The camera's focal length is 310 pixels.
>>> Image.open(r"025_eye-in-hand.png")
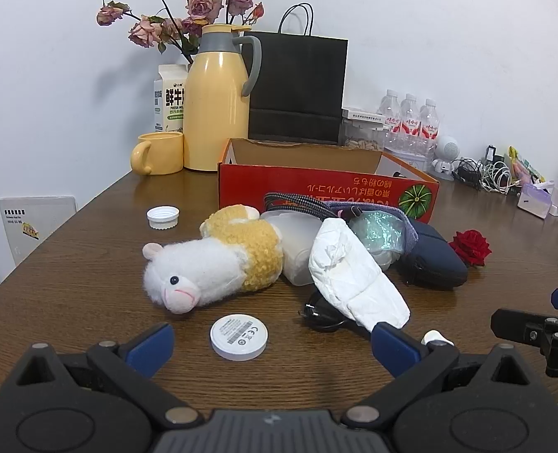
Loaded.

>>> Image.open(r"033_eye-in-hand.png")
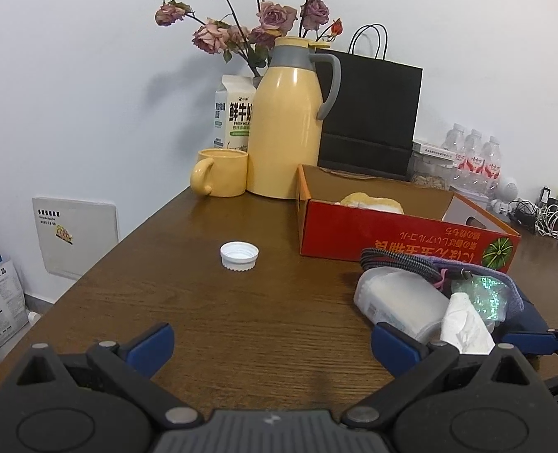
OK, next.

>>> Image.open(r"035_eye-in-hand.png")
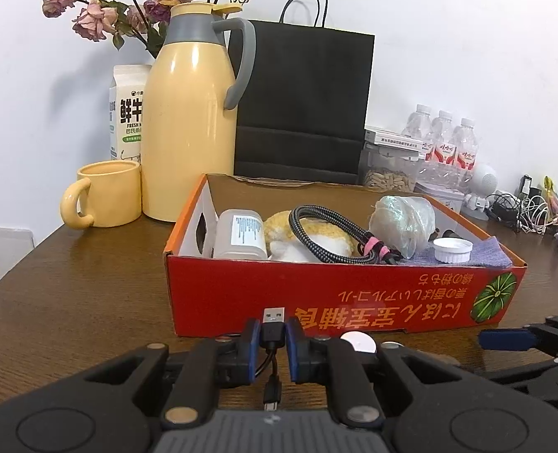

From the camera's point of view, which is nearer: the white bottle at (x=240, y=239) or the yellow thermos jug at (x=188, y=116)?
Should be the white bottle.
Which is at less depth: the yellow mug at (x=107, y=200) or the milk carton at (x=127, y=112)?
The closer one is the yellow mug.
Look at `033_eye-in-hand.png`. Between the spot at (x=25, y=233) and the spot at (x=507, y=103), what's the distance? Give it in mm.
They're about 1798 millimetres apart.
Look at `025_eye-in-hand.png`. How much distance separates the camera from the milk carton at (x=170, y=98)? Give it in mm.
Looks like 622 millimetres.
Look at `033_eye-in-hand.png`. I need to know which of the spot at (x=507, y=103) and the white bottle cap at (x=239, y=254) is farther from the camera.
The spot at (x=507, y=103) sits farther back.
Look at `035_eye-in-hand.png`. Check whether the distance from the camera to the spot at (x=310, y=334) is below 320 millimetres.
Yep
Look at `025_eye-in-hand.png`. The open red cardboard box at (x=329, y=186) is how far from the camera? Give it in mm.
The depth is 411 millimetres.
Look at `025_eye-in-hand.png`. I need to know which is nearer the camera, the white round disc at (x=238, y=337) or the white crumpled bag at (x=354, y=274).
The closer one is the white round disc.
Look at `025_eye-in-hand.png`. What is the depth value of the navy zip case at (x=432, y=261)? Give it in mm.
Depth: 277 millimetres.
